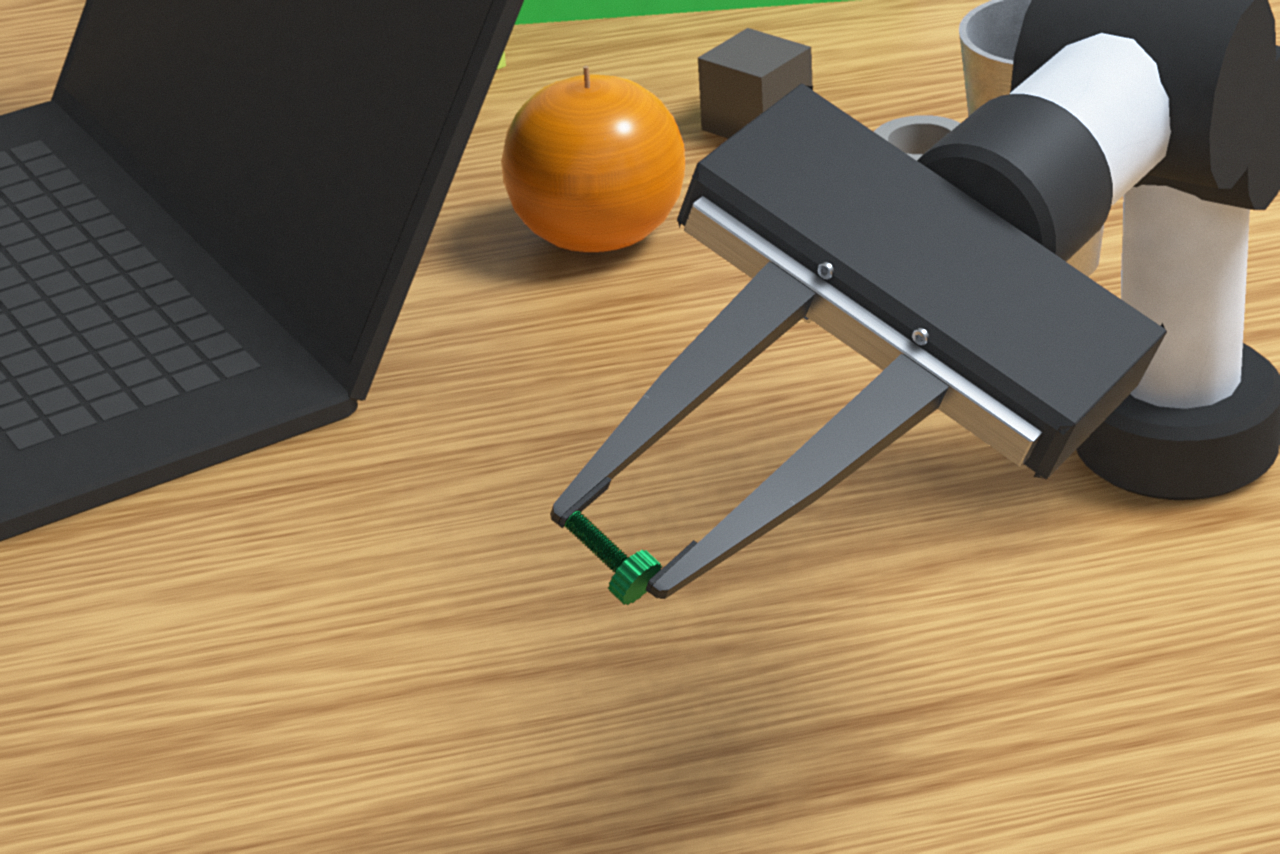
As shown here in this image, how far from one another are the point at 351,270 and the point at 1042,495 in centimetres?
31.2

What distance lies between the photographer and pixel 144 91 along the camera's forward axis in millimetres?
1462

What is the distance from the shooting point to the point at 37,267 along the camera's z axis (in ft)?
4.558

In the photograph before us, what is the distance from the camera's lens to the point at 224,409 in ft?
4.193

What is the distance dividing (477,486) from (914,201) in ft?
1.258

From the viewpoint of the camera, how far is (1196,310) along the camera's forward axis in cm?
116.7

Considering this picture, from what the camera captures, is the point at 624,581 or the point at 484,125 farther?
the point at 484,125

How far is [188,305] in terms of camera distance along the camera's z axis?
135.2 cm

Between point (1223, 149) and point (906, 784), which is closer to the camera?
point (1223, 149)

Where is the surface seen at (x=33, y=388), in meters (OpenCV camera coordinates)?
(-0.261, -0.017, 1.300)

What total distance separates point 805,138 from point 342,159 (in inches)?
17.60

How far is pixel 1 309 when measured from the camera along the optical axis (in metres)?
1.361

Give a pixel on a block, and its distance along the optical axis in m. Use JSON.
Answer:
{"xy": [748, 78], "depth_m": 1.454}

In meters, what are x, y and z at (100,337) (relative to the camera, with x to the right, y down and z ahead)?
(-0.238, -0.040, 1.333)

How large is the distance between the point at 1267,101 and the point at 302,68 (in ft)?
1.653

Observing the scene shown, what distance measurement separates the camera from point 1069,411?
852 mm

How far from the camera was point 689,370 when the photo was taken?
0.837 m

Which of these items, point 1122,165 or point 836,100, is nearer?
point 1122,165
